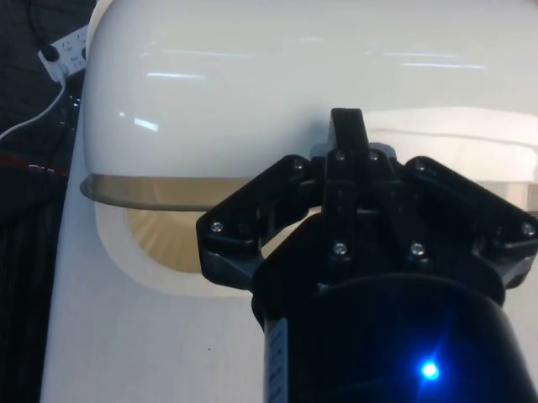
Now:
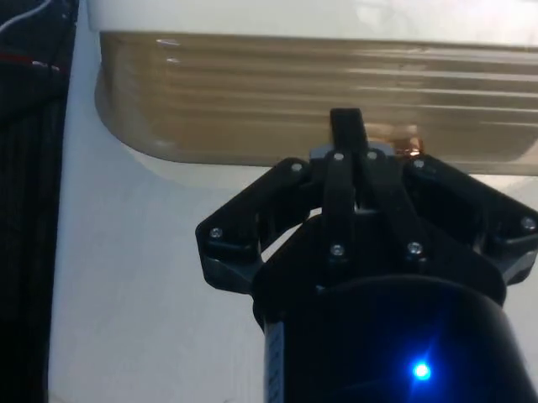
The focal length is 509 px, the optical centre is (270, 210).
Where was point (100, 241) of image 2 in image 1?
[88, 345]
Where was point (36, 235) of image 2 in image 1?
[24, 334]
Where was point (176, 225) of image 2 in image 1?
[163, 326]
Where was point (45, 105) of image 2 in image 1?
[41, 207]
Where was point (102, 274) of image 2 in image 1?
[89, 378]
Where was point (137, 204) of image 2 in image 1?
[125, 307]
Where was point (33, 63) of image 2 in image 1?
[30, 166]
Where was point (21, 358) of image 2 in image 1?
out of view
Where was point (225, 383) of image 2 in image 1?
out of view
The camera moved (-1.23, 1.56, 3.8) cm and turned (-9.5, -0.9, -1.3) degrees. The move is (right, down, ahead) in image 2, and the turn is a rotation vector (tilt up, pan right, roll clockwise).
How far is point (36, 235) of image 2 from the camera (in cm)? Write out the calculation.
In image 1: (24, 334)
Lens distortion: small
With the camera's turn undone = (24, 334) rotated by (9.5, 0.9, 1.3) degrees = (38, 241)
Parallax in y = 241 - 235 = 6 px, too small to triangulate
Depth: about 124.4 cm
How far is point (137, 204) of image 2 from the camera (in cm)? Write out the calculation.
In image 1: (125, 307)
Lens distortion: small
With the camera's turn undone = (125, 307) rotated by (9.5, 0.9, 1.3) degrees = (135, 218)
Parallax in y = 218 - 204 = 14 px
Pixels from centre = 218 - 210 = 8 px
Depth = (focal length * move down - pixels from centre * move ahead) / parallax = (509 * 1.56 - 8 * 3.8) / 14 = (794.04 - 30.4) / 14 = 763.64 / 14 = 54.5 cm
